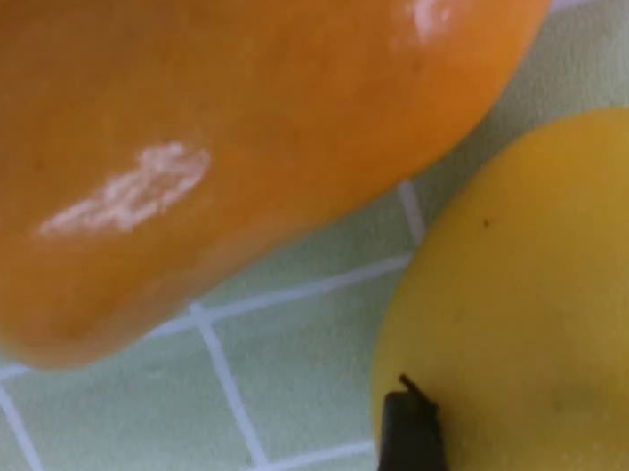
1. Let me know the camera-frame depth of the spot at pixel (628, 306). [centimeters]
9.9 centimeters.
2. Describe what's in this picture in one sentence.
A close-up of a glossy orange fruit-like object at upper left and a yellow one at right on a green surface with white lines, with a dark gripper tip at the bottom edge.
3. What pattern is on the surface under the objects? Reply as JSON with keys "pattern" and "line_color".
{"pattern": "grid", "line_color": "white"}
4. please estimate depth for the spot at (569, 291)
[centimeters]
10.2 centimeters.
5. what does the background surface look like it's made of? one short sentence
It looks like woven fabric, probably a cloth.
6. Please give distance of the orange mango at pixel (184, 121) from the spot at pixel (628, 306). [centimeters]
5.9 centimeters.
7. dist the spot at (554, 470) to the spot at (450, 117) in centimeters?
4.7 centimeters.
